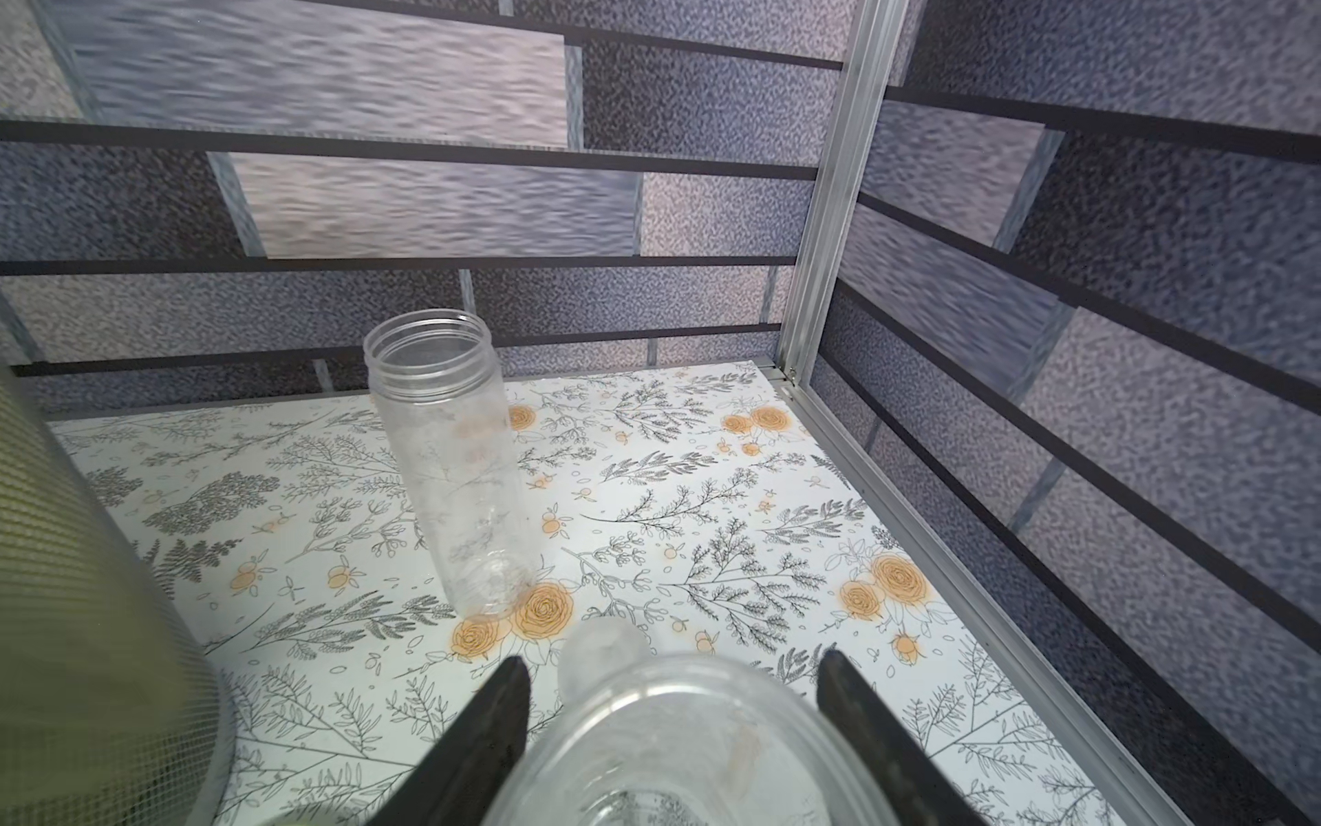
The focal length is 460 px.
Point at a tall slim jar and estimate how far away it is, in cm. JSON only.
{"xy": [433, 365], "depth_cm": 20.0}
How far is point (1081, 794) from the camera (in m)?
0.25
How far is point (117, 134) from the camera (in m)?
0.35
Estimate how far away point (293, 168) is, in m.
0.40
